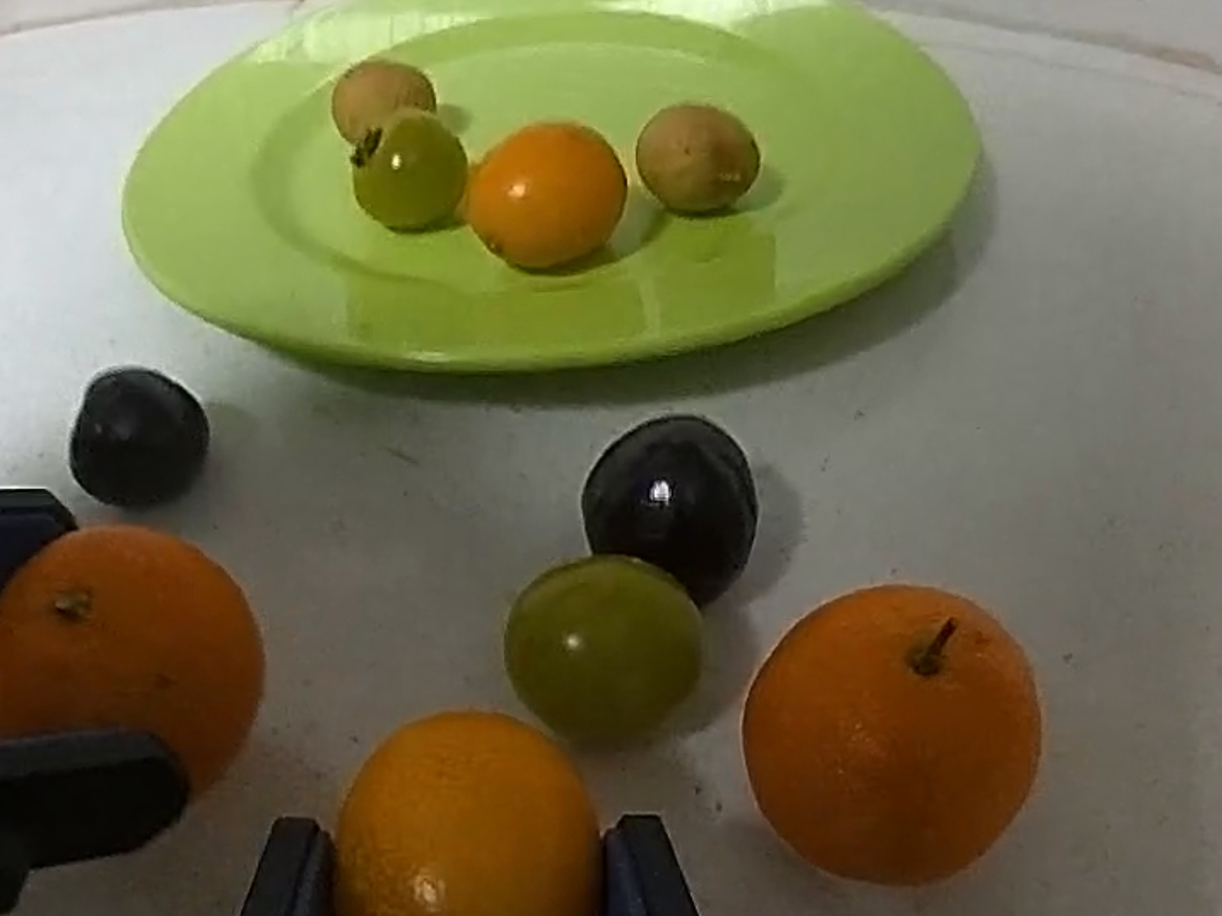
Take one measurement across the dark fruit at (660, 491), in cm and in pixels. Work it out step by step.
Actual span ≈ 2.6 cm
Edges: (597, 460), (753, 537)
Apparent span = √((753 − 597)² + (537 − 460)²) = 174 px
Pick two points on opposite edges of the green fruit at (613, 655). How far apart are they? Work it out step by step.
Actual span ≈ 2.6 cm
Edges: (535, 578), (671, 713)
Apparent span = √((671 − 535)² + (713 − 578)²) = 192 px
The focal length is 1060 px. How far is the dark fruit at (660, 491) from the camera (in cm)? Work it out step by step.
Depth = focal length × actual span / apparent span = 1060 × 2.6 / 174 = 15.8 cm
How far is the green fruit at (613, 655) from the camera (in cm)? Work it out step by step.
Depth = focal length × actual span / apparent span = 1060 × 2.6 / 192 = 14.4 cm
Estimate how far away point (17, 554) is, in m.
0.140
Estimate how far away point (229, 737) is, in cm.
13.2
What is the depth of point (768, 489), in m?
0.178
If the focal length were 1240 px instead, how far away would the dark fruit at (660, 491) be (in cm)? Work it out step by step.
Depth = focal length × actual span / apparent span = 1240 × 2.6 / 174 = 18.5 cm
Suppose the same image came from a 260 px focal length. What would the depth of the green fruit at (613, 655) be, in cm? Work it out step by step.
Depth = focal length × actual span / apparent span = 260 × 2.6 / 192 = 3.5 cm
